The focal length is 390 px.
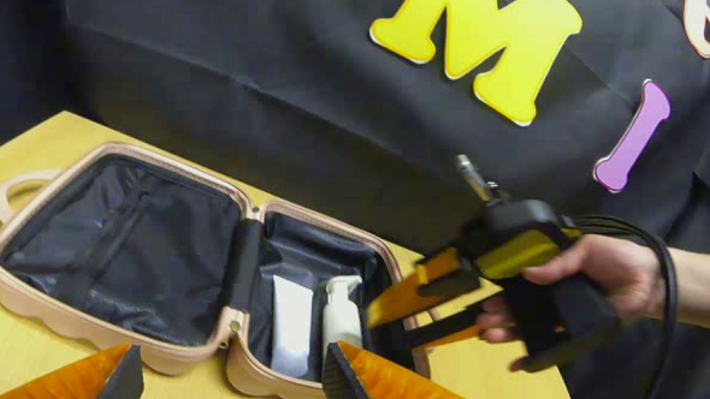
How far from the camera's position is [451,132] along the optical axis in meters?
0.64

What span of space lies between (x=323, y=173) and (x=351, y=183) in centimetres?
5.7

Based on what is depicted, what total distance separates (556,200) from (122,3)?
0.93 meters

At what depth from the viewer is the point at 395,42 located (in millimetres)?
546

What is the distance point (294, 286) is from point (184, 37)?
1.425 feet

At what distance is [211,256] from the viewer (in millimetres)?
369

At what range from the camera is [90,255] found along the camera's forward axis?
270 millimetres

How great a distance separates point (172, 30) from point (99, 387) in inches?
21.84

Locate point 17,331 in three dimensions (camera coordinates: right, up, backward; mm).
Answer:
(-264, -131, -202)

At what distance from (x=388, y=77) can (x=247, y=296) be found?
425mm

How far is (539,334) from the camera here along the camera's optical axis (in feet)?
0.84

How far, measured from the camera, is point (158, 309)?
278 millimetres

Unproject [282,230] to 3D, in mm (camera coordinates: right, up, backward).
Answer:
(-97, -47, -503)

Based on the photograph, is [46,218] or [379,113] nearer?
[46,218]

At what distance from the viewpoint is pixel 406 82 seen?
0.58 metres

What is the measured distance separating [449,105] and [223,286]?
0.48 metres

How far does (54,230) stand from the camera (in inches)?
10.15

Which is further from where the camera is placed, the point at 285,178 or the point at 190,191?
the point at 285,178

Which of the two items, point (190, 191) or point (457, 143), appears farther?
point (457, 143)

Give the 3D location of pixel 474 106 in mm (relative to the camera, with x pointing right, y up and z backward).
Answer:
(215, 176, -624)

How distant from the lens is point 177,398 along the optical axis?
10.26 inches
